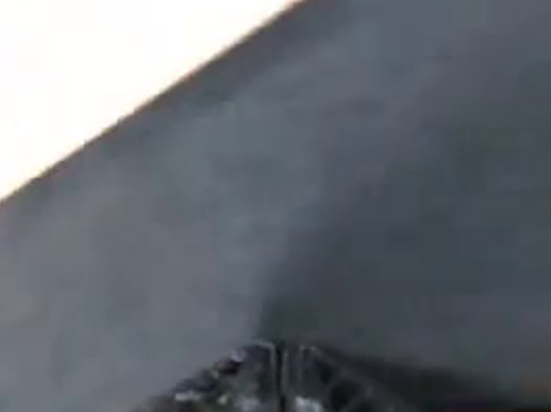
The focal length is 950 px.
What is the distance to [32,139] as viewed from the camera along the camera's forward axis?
104mm

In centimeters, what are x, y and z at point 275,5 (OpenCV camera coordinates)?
(0.0, -1.9, 8.9)

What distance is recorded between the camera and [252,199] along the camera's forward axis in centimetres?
10.8

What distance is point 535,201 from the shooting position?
0.101m

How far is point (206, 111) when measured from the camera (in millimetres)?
102

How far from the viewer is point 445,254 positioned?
0.107 meters

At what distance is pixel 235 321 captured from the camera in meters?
0.118

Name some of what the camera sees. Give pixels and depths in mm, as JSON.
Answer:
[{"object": "tan triangle", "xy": [55, 24], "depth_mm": 94}]

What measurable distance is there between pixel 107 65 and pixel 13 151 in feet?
0.056

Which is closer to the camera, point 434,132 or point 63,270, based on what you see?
point 434,132

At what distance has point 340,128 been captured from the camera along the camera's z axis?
0.329ft

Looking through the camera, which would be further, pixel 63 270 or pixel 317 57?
pixel 63 270

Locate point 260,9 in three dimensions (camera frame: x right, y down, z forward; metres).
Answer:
(-0.001, -0.018, 0.089)

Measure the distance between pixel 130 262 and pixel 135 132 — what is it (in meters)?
0.018

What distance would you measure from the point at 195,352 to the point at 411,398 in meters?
0.028

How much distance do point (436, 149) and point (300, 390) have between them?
0.036 m

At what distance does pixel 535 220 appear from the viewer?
0.335 feet
